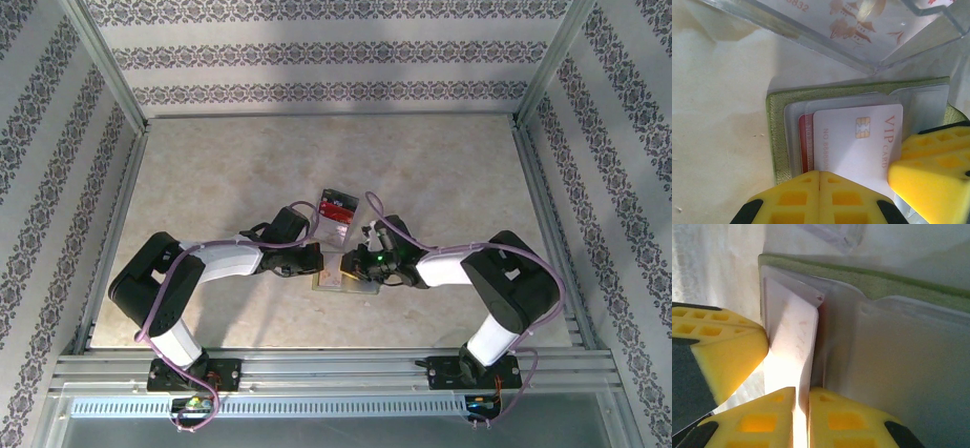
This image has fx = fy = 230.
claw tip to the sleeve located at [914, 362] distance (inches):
2
